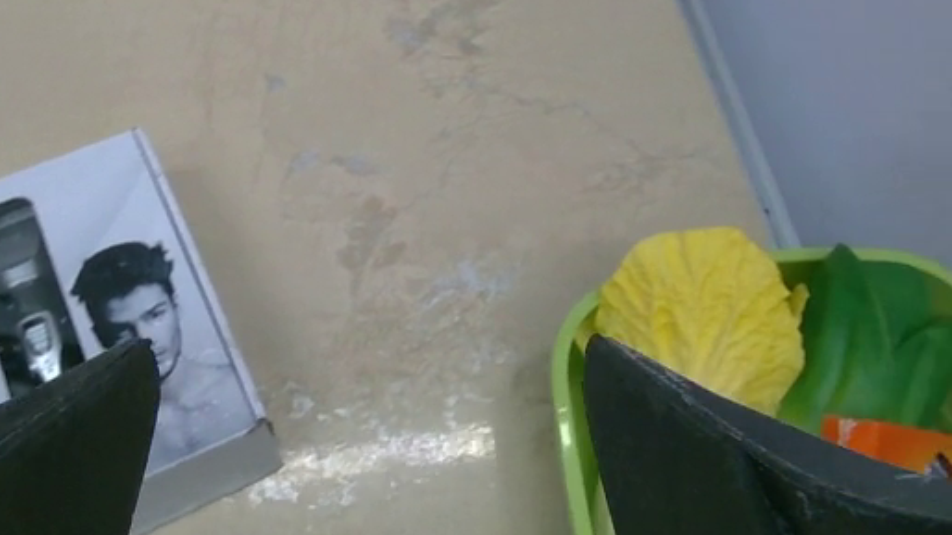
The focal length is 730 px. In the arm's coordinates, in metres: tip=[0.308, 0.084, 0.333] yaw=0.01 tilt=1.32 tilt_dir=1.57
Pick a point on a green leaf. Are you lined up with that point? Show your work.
Green leaf: pixel (862, 341)
Going straight down, the gripper lands at: (359, 522)
Error right in the picture ≈ 0.258 m
Error up in the picture ≈ 0.075 m
Picture right, in the arm's axes = (cos(yaw), sin(yaw)) = (cos(0.01), sin(0.01)) = (1.000, 0.010)
Picture up, in the arm's axes = (-sin(yaw), cos(yaw)) = (-0.010, 1.000)
Move = error right * picture right + error up * picture up = 0.258 * (1.000, 0.010) + 0.075 * (-0.010, 1.000) = (0.257, 0.078) m
Target = tip + move = (0.308, 0.084) + (0.257, 0.078) = (0.565, 0.162) m
Distance to move = sqrt(0.257^2 + 0.078^2) = 0.269 m
Lined up (within 0.02 m)? 0.269 >= 0.02, so no
